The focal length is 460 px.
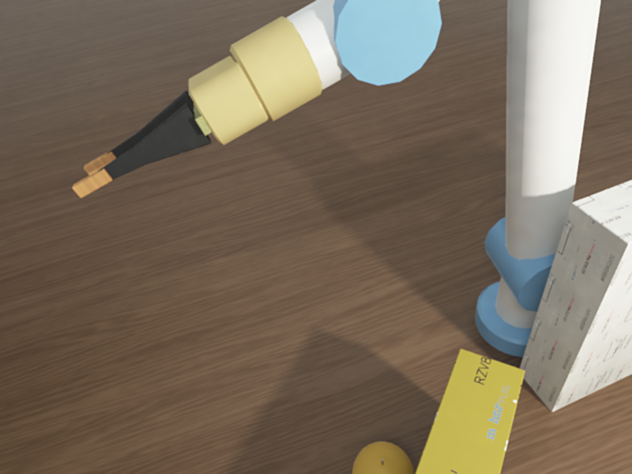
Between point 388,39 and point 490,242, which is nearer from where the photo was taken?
point 388,39

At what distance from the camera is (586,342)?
46.3 centimetres

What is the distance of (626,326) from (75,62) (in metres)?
1.882

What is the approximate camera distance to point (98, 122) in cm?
130.7

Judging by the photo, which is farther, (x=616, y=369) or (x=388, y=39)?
(x=616, y=369)

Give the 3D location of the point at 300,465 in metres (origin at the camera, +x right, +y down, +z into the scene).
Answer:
(-0.018, 0.272, 0.550)

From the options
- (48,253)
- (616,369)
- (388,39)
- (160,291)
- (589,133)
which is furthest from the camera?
(589,133)

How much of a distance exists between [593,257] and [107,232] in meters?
0.844

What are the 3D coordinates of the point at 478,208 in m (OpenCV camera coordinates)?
(0.296, -0.053, 0.844)

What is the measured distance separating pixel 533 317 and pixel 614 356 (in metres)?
0.097

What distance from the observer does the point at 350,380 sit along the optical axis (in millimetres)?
623

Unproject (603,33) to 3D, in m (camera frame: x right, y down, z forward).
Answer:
(0.822, -0.581, 1.321)

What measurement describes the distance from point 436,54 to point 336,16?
1114mm

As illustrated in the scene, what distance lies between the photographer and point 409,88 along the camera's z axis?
122.5 cm

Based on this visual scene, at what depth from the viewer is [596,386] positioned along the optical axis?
55.9 cm

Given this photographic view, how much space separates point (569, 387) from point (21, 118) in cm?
155.9

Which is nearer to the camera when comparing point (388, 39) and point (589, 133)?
point (388, 39)

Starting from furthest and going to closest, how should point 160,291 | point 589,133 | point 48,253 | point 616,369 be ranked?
point 589,133, point 48,253, point 160,291, point 616,369

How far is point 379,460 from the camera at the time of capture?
48.3 cm

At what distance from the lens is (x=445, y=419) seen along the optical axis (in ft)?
1.305

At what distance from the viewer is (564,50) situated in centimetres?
35.6

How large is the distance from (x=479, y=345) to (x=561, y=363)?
0.138 metres

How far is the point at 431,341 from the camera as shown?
651 millimetres
